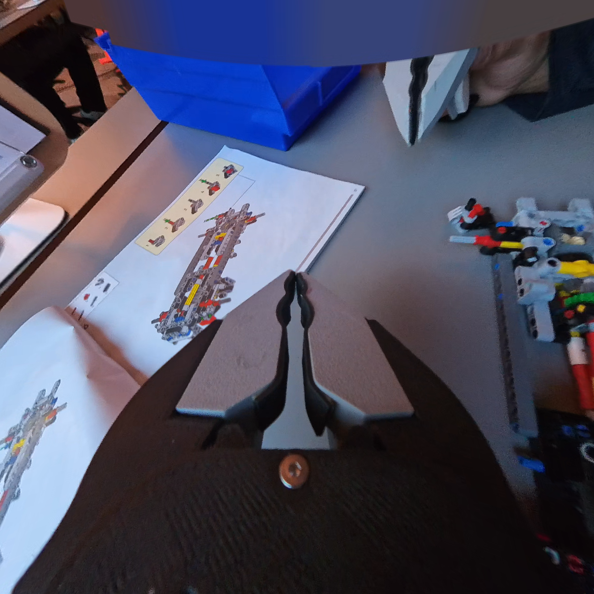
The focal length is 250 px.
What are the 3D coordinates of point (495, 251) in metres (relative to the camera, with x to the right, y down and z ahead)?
(0.147, -0.033, 0.184)

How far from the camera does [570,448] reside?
4.91 inches

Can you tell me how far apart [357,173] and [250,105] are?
0.135 metres

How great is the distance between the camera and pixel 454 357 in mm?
164

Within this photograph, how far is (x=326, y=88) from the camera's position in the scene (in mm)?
284

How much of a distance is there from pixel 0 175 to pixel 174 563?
1.199 feet

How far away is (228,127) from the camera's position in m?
0.321

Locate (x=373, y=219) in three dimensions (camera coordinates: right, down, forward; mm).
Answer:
(70, -71, 229)

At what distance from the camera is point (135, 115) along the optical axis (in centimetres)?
43.1

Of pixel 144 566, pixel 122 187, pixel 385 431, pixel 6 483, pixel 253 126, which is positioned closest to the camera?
pixel 144 566

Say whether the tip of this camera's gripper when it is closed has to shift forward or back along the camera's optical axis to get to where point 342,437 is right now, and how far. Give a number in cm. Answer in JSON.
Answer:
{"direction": "back", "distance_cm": 8.0}

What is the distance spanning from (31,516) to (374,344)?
228 mm

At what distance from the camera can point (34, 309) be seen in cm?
25.8

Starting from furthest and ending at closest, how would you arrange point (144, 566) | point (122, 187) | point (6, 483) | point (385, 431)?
point (122, 187)
point (6, 483)
point (385, 431)
point (144, 566)

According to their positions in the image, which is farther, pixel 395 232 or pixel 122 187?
pixel 122 187

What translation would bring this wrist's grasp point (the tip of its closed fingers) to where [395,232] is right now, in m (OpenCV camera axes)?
(0.087, -0.042, 0.067)

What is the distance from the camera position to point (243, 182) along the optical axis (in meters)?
0.285

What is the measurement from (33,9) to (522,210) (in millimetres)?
1901

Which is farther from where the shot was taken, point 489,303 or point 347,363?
point 489,303

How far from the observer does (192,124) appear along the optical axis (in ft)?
1.183

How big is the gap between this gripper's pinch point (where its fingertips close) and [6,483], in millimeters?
238

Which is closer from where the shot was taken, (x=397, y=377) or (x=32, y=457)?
(x=397, y=377)

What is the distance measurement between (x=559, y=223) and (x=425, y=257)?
0.089 meters

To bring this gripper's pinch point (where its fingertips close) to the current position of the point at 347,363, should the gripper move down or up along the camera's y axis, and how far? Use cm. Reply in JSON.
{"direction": "down", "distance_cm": 3.6}

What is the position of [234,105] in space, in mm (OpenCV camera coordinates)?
(-71, -216, 281)

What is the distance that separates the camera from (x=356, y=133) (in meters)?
0.292

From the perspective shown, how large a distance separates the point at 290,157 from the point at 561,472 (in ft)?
1.095
